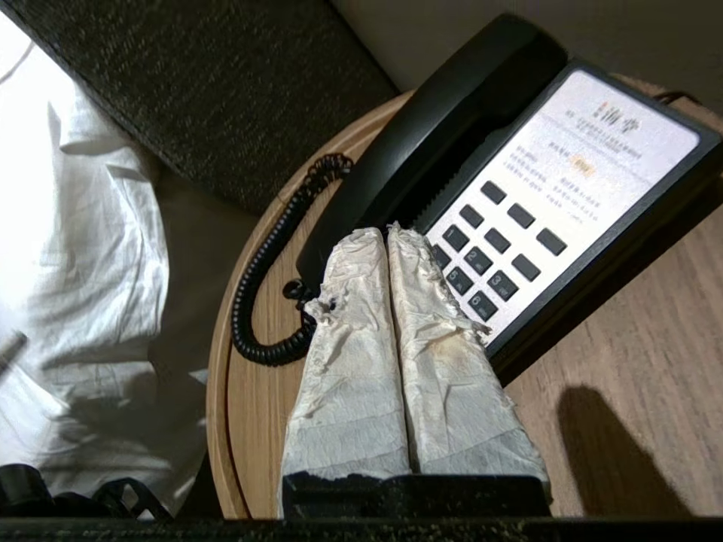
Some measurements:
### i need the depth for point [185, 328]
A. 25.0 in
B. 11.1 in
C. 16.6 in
A

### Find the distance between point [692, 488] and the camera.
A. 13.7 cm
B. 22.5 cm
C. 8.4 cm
B

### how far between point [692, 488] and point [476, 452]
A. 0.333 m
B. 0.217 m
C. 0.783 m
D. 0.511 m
B

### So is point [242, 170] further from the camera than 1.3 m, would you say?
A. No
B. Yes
A

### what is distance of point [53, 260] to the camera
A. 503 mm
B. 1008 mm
A

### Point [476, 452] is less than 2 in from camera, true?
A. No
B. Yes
A

